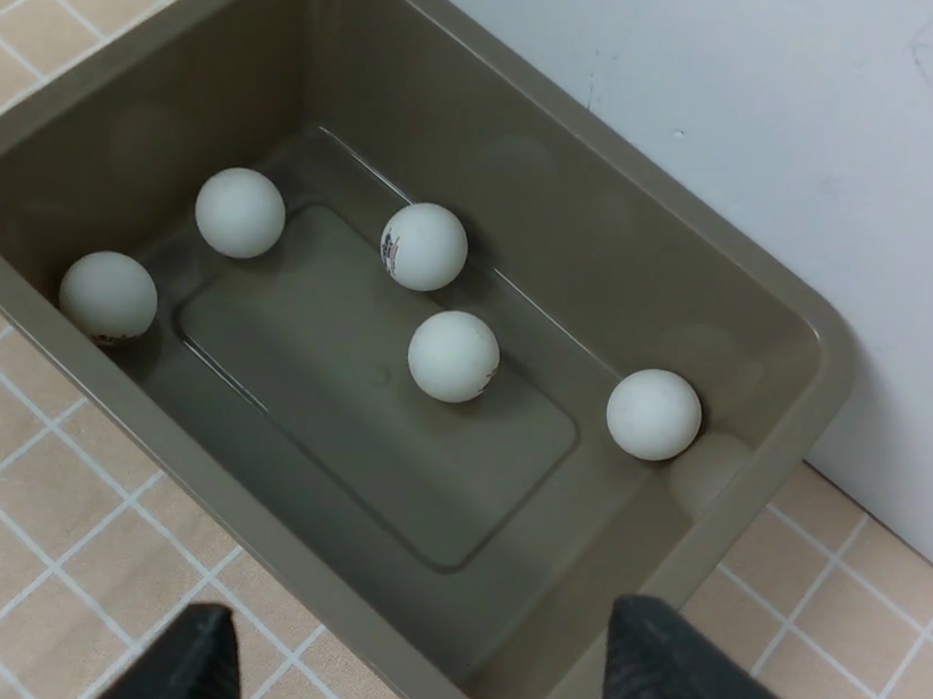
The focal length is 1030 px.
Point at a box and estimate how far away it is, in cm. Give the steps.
Position in the image: (19, 309)
Opposite edges: (84, 61), (705, 577)
Span in pixels = sqrt((705 - 84)**2 + (577 - 61)**2) = 807 px
Real span ~ 30.8 cm
Distance from the camera = focal length * real span / span in pixels = 1030 * 30.8 / 807 = 39.3 cm
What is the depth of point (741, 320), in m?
0.42
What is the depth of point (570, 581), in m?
0.43
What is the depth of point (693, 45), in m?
0.38
